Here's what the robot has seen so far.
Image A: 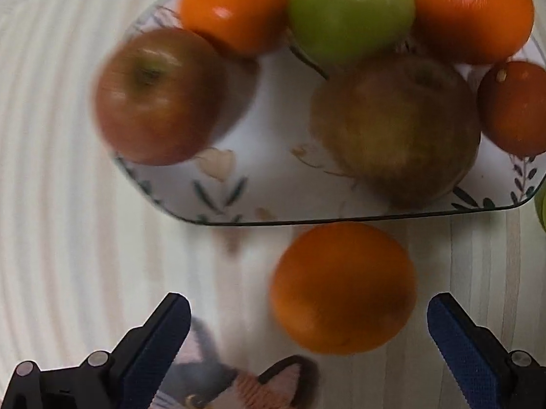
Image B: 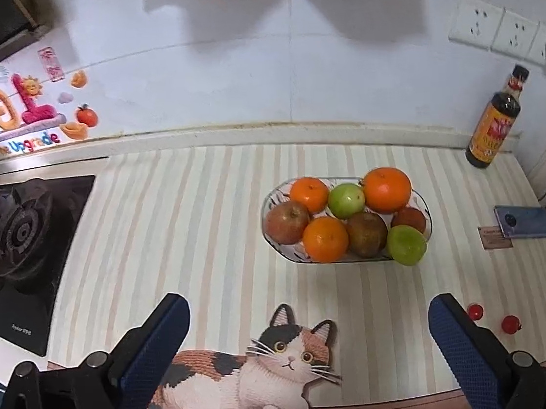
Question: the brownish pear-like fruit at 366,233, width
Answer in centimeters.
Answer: 5.8 centimetres

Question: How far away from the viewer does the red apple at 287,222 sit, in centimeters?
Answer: 42.0 centimetres

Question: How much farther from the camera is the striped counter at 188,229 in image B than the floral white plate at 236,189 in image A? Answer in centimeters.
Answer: 33.9 centimetres

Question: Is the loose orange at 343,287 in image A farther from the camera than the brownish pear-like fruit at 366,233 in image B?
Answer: no

